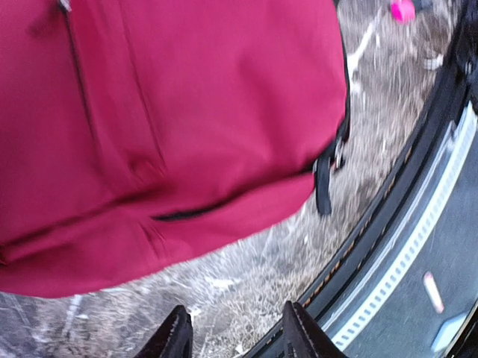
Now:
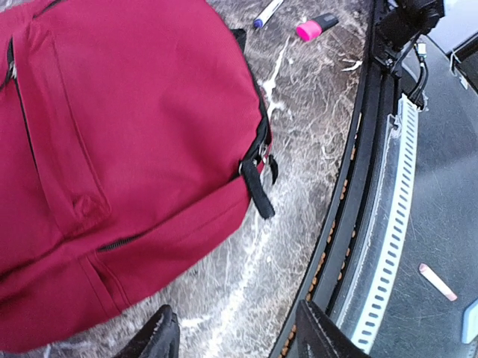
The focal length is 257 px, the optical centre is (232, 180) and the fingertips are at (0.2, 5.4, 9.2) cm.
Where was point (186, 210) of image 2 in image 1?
[250, 193]
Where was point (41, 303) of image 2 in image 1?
[84, 257]
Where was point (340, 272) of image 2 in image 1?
[360, 262]
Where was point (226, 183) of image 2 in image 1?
[295, 174]
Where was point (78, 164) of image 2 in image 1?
[136, 118]
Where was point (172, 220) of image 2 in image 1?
[234, 201]
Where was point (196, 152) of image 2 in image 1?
[271, 130]
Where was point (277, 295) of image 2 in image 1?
[303, 272]
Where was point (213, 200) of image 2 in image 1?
[278, 188]
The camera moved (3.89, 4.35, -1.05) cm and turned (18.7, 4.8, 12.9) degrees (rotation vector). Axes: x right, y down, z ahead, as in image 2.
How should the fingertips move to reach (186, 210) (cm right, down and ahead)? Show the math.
Same point in image 1: (250, 193)
Lens distortion: small
Corrected for the turn = (250, 193) rotated by (-18.7, -4.8, -12.9) degrees = (241, 279)
Disparity in y = 279 - 210 = 69 px
Pixels from centre = 279 - 180 = 99 px
Depth = (focal length × move down - pixels from centre × move ahead) / disparity = (257 × 4.35 - 99 × (-1.05)) / 69 = (1117.95 - (-103.95)) / 69 = 1221.9 / 69 = 17.7 cm
Right of the camera = (x - centre x) × depth / focal length = (186 - 232) × 17.7 / 257 = -3.2 cm
Down from the camera = (y - centre y) × depth / focal length = (210 - 180) × 17.7 / 257 = 2.1 cm
From the fingertips = (right, down, depth) - fingertips = (-3.2, 2.1, 17.7) - (0.2, 5.4, 9.2) = (-3.4, -3.3, 8.5) cm
Between the fingers? no
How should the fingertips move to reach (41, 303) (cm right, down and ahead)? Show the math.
Same point in image 1: (84, 257)
Lens distortion: too large to triangulate
Depth ≈ 14.2 cm
Right of the camera ≈ -14.6 cm
Down from the camera ≈ 9.5 cm
From the fingertips = (right, down, depth) - fingertips = (-14.6, 9.5, 14.2) - (0.2, 5.4, 9.2) = (-14.8, 4.1, 5.0) cm
Between the fingers? no
